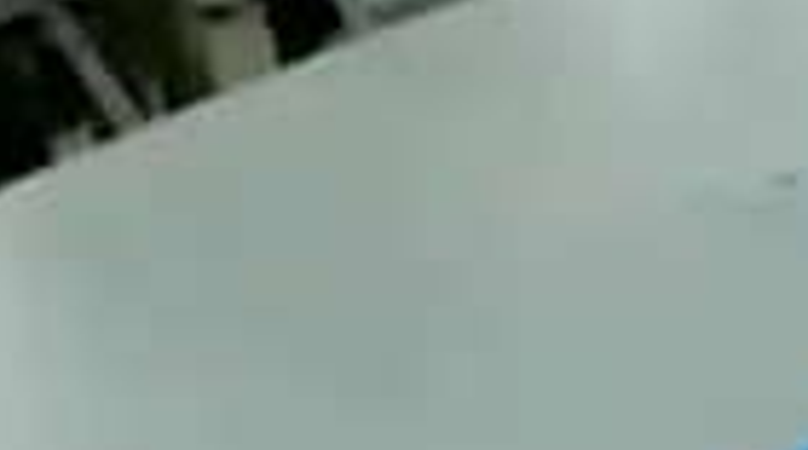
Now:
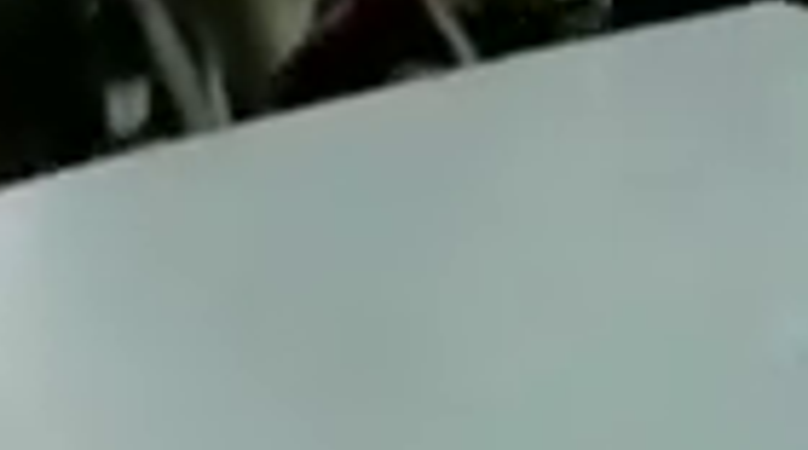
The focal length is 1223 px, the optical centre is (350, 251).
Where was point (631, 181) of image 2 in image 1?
[566, 89]
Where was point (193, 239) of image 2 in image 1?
[147, 216]
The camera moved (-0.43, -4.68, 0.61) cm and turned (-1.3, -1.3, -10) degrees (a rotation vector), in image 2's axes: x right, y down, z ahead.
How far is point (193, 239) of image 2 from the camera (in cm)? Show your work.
In image 1: (147, 216)
Lens distortion: small
Corrected for the turn = (147, 216) rotated by (1.3, 1.3, 10) degrees = (187, 156)
Shift in y = 156 − 239 = -83 px
Pixels from centre = 156 − 251 = -95 px
Depth = (focal length × move down − pixels from centre × move ahead) ÷ shift = (1223 × (-4.68) − (-95) × 0.61) ÷ (-83) = (-5723.64 − (-57.95)) ÷ (-83) = -5665.69 ÷ (-83) = 68.3 cm
